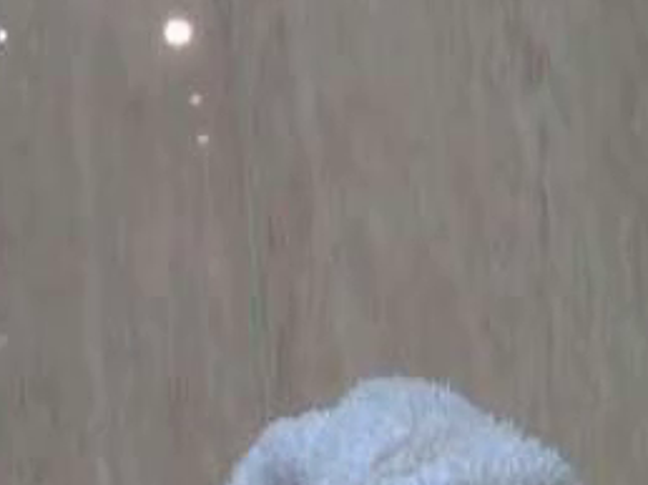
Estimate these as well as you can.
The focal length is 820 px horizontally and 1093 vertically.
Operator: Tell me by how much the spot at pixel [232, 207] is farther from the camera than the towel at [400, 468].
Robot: Along the optical axis, the spot at pixel [232, 207] is offset behind the towel at [400, 468] by 0.081 metres.
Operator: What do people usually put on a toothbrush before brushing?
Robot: Toothpaste.
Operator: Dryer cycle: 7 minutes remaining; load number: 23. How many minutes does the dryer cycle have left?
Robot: The dryer cycle has 7 minutes remaining.
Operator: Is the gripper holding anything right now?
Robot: I can't tell, because no gripper fingers are visible in the photo.
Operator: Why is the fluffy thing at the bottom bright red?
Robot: It isn't red; it's pale blue.
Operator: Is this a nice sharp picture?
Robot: No, it looks soft and blurry, with a few bright spots of light near the upper left.
